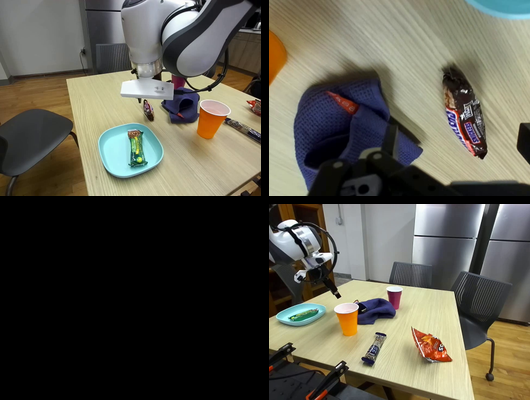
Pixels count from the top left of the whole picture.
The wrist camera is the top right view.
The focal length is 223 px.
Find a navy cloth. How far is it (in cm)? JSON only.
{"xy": [322, 123], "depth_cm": 25.8}
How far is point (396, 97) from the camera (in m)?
0.269
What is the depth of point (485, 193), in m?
0.086
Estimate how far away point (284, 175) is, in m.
0.433
